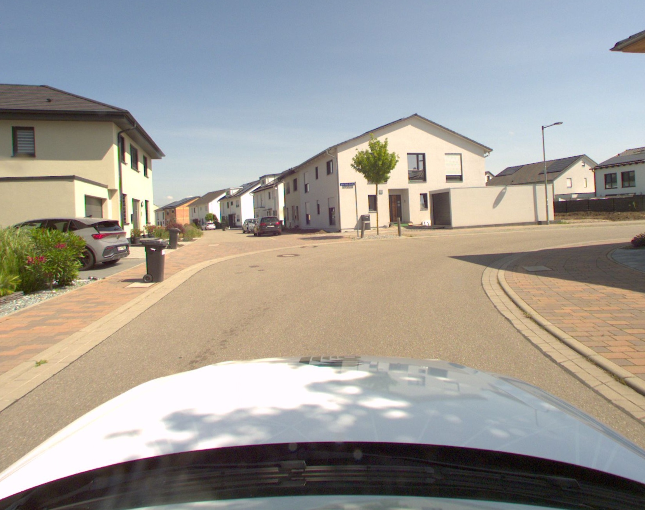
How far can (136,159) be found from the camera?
2158cm

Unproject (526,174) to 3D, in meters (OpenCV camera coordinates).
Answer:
(34.73, -13.55, 62.74)

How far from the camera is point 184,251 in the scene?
51.9 ft

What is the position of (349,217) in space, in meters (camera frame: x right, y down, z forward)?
(1.94, -2.74, 27.02)

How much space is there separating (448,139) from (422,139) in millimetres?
2366

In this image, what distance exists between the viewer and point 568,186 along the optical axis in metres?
56.8

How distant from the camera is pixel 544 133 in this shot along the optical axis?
23.8m

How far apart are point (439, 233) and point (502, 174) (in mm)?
57212

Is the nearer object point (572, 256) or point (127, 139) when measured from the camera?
point (572, 256)

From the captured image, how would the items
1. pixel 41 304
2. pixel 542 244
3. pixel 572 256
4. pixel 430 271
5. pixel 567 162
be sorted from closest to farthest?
pixel 41 304, pixel 430 271, pixel 572 256, pixel 542 244, pixel 567 162

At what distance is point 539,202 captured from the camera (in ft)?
80.7

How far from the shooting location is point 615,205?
3460 cm

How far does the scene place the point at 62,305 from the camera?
22.1 ft

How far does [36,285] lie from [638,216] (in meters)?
35.0

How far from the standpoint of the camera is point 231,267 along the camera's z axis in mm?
11061

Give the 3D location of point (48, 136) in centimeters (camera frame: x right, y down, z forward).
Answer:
(-1171, -501, 1576)

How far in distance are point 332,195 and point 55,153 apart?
1737 centimetres

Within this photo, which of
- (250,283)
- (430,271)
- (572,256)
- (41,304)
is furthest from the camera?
(572,256)

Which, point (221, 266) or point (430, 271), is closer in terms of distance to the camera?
point (430, 271)

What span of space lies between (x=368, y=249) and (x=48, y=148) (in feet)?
46.7

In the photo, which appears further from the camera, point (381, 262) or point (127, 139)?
point (127, 139)

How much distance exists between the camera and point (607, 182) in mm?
49583

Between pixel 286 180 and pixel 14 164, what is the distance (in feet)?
97.5
